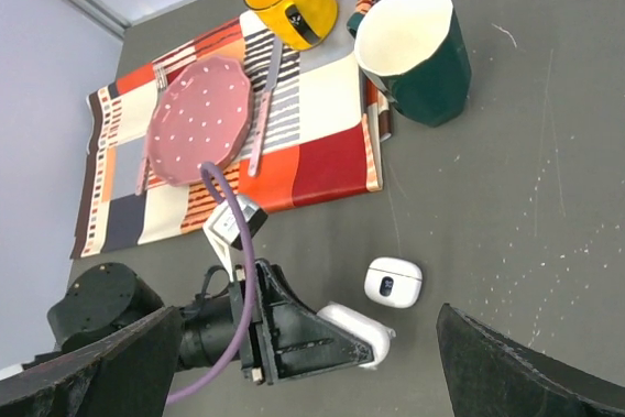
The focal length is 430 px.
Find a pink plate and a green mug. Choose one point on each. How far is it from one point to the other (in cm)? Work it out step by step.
Pink plate: pixel (201, 121), depth ≈ 61.1 cm
Green mug: pixel (409, 44), depth ≈ 38.9 cm
Difference across the image ≈ 24.9 cm
Depth difference = 61.1 − 38.9 = 22.2 cm
Straight-line distance = √(difference across the image² + depth difference²) = √(24.9² + 22.2²) = 33.4 cm
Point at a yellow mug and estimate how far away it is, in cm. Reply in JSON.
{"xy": [302, 17], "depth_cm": 46.5}
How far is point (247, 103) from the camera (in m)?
0.559
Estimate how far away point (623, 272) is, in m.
0.330
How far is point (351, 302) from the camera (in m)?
0.443
